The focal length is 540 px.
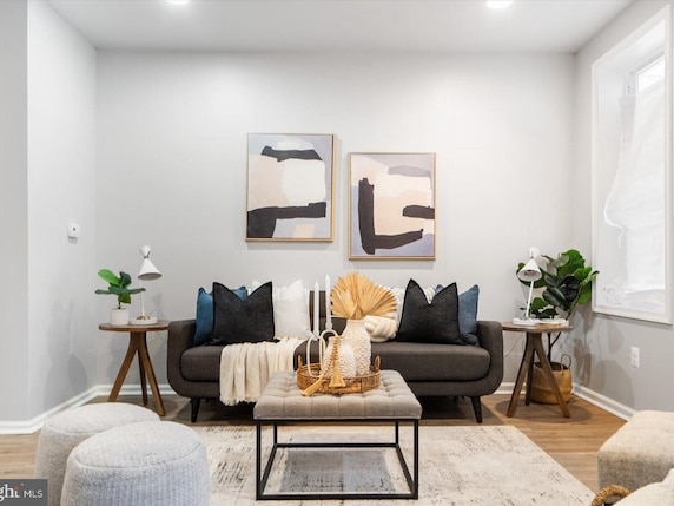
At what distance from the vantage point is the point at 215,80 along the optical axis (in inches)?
183

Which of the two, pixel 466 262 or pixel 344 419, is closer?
pixel 344 419

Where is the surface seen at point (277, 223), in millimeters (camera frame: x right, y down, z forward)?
(-503, -249, 4568)

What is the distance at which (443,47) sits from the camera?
4.56 metres

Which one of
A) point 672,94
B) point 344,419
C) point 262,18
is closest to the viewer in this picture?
point 344,419

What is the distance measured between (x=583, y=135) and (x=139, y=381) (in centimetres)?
428

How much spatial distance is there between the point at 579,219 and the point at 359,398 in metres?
3.02

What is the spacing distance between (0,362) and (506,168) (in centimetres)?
408

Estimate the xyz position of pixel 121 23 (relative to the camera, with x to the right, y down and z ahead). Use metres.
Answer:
(-1.65, -1.76, 4.15)

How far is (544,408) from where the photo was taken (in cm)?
405

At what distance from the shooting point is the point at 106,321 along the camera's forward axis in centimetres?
462

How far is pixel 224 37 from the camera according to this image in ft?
14.3

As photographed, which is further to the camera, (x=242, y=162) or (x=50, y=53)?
(x=242, y=162)

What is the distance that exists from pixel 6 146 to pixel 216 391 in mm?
2103

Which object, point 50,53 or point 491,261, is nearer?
point 50,53

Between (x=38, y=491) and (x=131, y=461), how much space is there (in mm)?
521

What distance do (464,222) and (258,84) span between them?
83.9 inches

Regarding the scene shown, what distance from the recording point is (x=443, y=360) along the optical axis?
3.63 meters

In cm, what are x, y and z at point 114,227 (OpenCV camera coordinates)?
(-189, -22, 460)

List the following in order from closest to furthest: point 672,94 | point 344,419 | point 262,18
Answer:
point 344,419, point 672,94, point 262,18

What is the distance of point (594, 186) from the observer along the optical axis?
4317mm

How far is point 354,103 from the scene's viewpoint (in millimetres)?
4643

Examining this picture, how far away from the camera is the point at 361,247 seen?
4.57 meters
